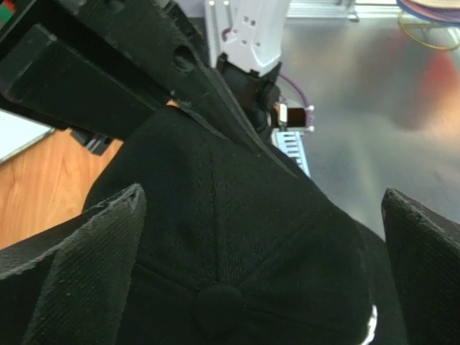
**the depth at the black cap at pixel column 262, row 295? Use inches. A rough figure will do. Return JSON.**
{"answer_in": 6}

